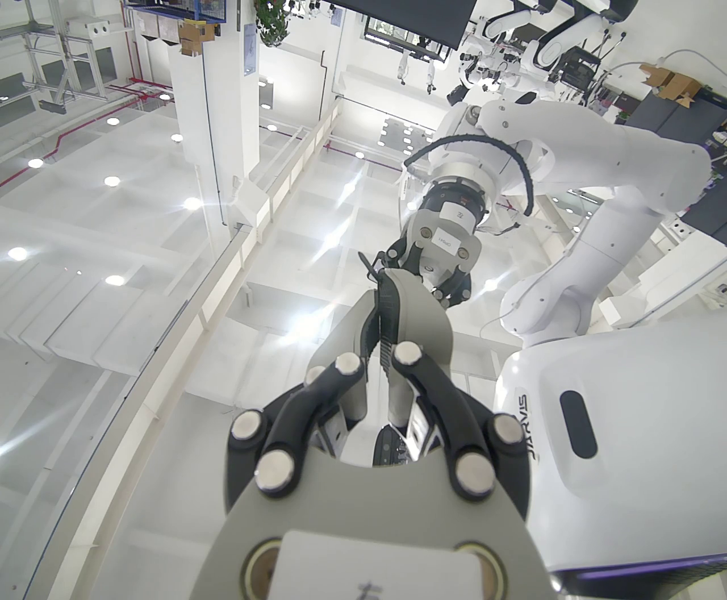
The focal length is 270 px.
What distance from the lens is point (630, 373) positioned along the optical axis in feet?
0.94

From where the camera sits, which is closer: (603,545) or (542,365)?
(603,545)

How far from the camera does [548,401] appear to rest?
1.042 ft

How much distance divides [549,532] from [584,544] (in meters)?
0.04

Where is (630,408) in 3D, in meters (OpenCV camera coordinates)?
(0.267, 0.124, 0.268)

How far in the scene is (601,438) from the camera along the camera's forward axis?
26.7 cm

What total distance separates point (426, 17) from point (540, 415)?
1.58m

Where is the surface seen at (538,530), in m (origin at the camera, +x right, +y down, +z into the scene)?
(0.180, 0.264, 0.277)

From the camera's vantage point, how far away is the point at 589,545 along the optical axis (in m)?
0.24

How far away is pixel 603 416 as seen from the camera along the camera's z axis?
0.913 feet

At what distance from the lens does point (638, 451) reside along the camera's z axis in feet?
0.79

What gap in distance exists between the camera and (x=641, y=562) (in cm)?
20.8

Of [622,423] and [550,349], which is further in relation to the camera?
[550,349]

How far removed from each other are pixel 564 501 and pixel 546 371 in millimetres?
141

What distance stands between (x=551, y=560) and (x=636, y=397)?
7.64 inches

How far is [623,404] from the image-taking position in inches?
10.79

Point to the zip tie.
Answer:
[367, 262]
